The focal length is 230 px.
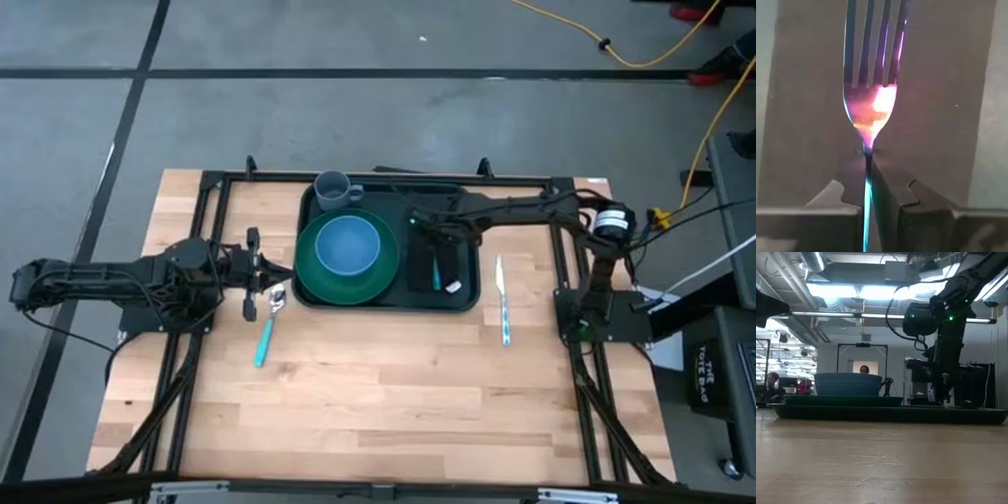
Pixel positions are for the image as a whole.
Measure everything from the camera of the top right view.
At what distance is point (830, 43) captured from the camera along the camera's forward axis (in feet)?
0.404

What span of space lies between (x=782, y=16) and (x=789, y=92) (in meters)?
0.044

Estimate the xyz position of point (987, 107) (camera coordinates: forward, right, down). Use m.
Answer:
(0.127, 0.054, -0.010)

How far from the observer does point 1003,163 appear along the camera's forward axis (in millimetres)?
128

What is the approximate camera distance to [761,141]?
127mm

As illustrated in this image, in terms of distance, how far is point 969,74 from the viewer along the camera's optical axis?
4.96 inches

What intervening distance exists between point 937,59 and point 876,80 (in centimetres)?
4.2

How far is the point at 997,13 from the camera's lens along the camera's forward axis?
12.5 cm

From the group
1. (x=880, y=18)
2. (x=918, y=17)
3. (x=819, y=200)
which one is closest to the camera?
(x=819, y=200)

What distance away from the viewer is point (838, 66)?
4.90 inches

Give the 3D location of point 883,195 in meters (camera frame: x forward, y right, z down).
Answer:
(0.078, 0.000, 0.024)

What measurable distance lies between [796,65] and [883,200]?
9.1cm

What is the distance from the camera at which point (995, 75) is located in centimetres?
12.6

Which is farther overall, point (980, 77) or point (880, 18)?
point (980, 77)

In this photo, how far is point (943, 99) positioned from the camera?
126 mm

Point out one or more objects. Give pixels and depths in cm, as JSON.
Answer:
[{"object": "black rectangle", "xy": [804, 105], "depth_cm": 12.5}, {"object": "fork", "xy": [873, 70], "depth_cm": 10.1}, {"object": "tines", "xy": [876, 35], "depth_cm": 10.0}]

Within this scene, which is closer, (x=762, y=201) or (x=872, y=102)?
(x=872, y=102)

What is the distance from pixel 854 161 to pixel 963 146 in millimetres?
65
